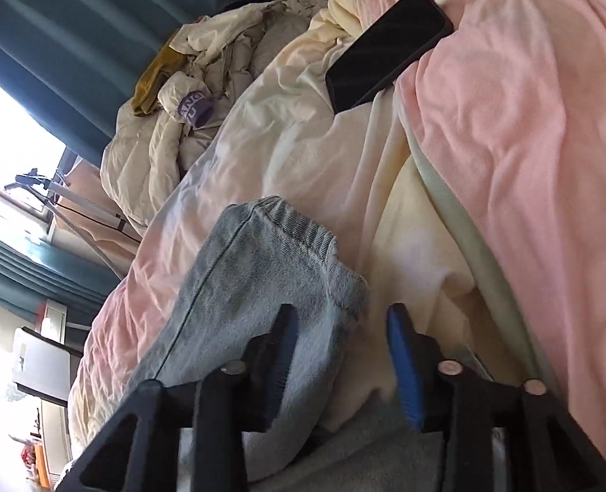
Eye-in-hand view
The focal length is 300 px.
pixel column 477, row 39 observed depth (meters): 0.134
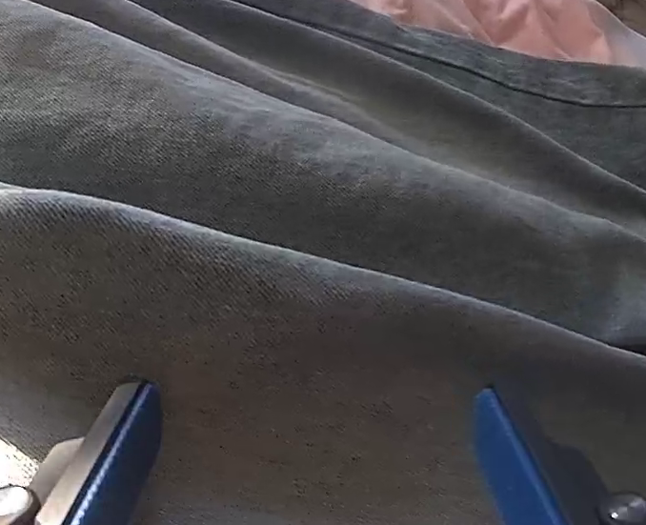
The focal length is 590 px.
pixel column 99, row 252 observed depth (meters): 0.112
